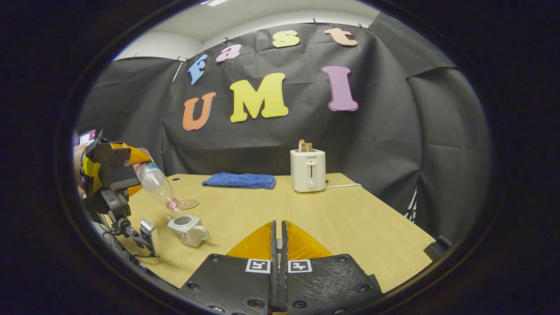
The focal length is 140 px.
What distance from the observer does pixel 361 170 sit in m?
0.646

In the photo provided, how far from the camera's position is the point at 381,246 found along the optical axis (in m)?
0.160

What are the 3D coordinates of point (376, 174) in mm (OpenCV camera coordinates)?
(489, 80, 600)

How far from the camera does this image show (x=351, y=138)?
634mm

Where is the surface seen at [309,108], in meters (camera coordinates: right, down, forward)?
(0.142, -0.302, 0.645)

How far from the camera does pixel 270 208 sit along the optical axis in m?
0.397

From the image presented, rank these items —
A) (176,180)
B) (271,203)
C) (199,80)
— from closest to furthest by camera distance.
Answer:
(271,203) → (176,180) → (199,80)

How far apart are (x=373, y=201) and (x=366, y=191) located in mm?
96

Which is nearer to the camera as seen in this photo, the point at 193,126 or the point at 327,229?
the point at 327,229

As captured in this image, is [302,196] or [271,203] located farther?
[302,196]

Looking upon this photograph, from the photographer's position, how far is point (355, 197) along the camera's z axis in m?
0.414

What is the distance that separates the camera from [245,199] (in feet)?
1.528

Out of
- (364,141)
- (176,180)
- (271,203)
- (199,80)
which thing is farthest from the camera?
(199,80)

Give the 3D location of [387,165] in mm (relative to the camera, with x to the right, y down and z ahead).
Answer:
(543, 25, 565)

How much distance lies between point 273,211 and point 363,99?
0.700 metres

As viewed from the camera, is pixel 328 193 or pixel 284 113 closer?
pixel 328 193

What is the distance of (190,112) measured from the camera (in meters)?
0.831

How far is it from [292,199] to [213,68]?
118.2cm

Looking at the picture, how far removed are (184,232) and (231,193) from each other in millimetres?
356

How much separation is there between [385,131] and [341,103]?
0.281 m

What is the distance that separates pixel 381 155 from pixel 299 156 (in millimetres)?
454

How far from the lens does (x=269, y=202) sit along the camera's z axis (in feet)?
1.437

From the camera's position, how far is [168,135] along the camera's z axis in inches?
33.87
